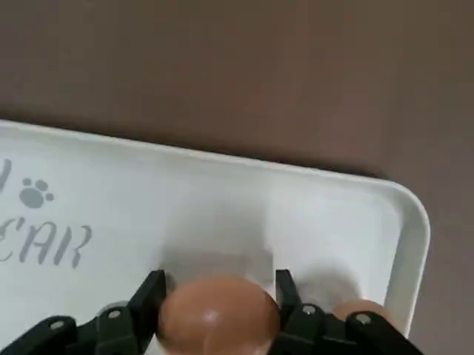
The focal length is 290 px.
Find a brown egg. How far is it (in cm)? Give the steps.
Position in the image: (217, 319)
Opposite edges: (159, 315), (278, 315)
Size in the image = 278 - 159 = 119 px
Actual size ≈ 5.2 cm
Depth = focal length × actual size / size in the image = 290 × 5.2 / 119 = 12.7 cm
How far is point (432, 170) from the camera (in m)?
0.168
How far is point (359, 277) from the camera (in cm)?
16.8
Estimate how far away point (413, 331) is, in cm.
17.9
